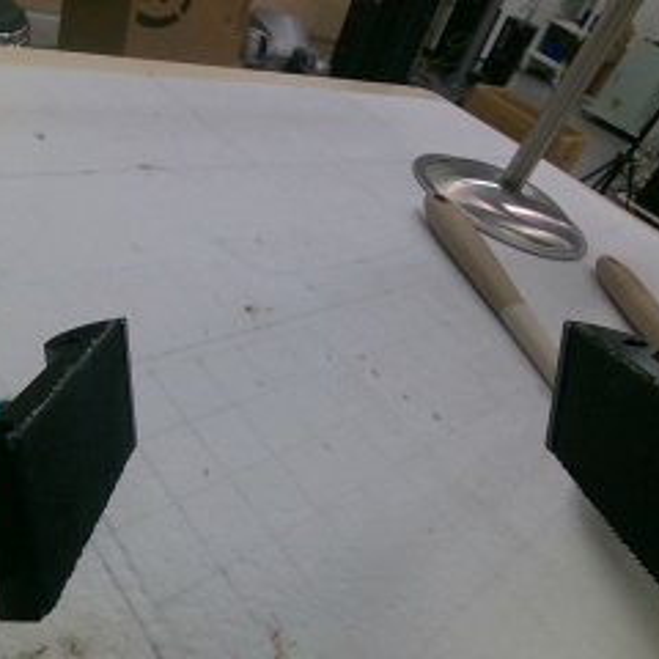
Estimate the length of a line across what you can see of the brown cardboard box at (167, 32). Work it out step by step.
Actual size: about 56.5 cm
Opposite edges: (61, 32), (243, 32)
Apparent size = 243 - 61 = 182 px
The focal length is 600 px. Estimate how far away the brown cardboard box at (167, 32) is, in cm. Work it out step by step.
Distance from the camera = focal length * actual size / apparent size = 600 * 56.5 / 182 = 186.3 cm
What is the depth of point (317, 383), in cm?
23.4
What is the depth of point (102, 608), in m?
0.145
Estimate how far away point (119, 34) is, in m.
1.648
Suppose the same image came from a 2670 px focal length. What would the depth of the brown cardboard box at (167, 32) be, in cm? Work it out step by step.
Distance from the camera = focal length * actual size / apparent size = 2670 * 56.5 / 182 = 828.9 cm
